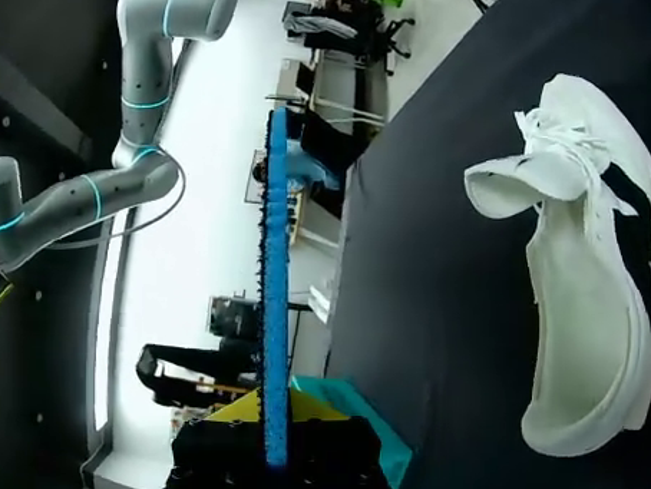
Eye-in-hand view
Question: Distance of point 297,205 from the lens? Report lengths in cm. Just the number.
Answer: 274.8

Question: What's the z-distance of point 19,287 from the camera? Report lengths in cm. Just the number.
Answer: 170.3

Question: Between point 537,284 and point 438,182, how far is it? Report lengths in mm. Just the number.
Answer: 348

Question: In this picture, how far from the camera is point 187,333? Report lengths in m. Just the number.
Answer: 2.855

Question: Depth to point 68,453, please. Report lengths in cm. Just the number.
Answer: 192.6

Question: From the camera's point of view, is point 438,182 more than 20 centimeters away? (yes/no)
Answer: Yes

